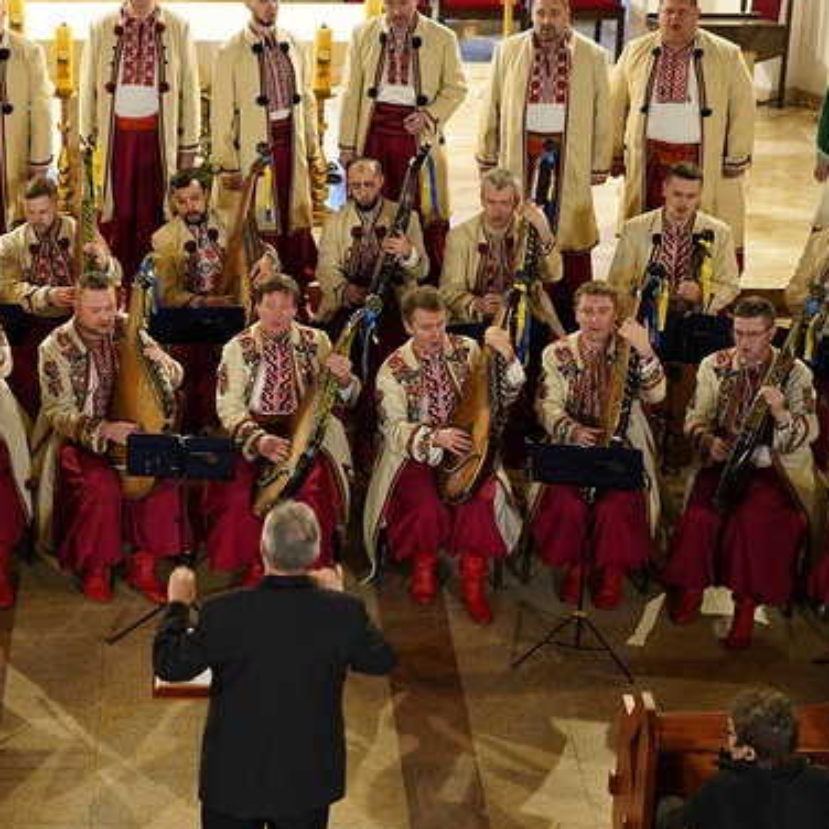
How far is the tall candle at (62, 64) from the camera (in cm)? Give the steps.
Opposite edges: (62, 22), (64, 96)
Actual size ≈ 39.6 cm
Size in pixels = √((64 − 62)² + (96 − 22)²) = 74 px
Focal length ≈ 2160 px
Distance = focal length × actual size / size in pixels = 2160 × 39.6 / 74 = 1155.9 cm
